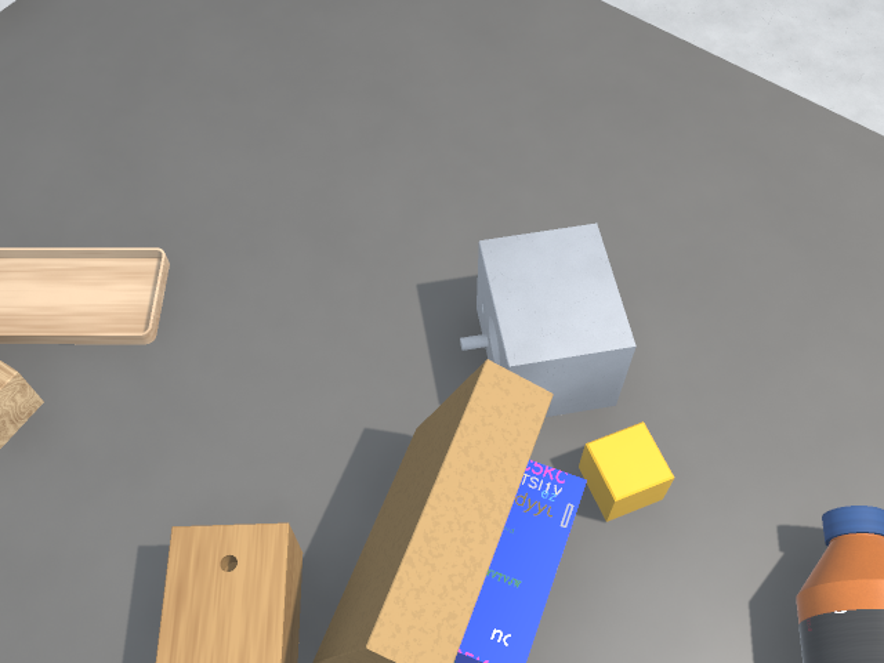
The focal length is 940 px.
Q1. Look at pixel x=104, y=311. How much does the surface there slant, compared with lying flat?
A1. about 0°

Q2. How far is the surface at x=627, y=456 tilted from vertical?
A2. about 90°

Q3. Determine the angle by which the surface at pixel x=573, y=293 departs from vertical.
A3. about 90°

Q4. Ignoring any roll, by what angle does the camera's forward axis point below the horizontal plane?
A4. about 60°

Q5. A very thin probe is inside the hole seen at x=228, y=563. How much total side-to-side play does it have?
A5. about 0.008m

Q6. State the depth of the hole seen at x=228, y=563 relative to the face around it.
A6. about 0.011m

